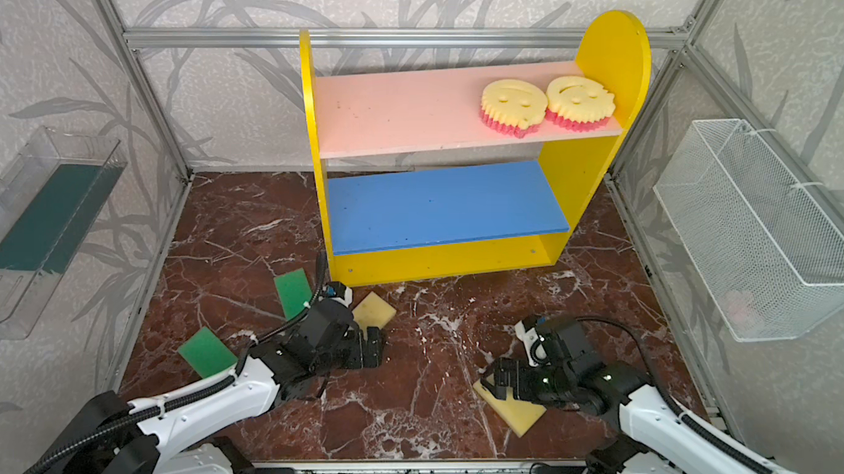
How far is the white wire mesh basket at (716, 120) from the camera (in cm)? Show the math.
Physical size ≈ 9.6 cm
Edges: (690, 122), (742, 118)
Apparent size = √((742 − 690)² + (122 − 118)²) = 52 px
Focal length ≈ 450 px
Distance from the camera = focal length × physical size ÷ apparent size = 450 × 9.6 ÷ 52 = 83.1 cm
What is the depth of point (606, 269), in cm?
104.0
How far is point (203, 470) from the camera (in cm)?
59.0
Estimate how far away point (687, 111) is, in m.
1.010
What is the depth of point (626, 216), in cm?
117.9
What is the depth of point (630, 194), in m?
1.239
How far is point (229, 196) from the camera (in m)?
1.184
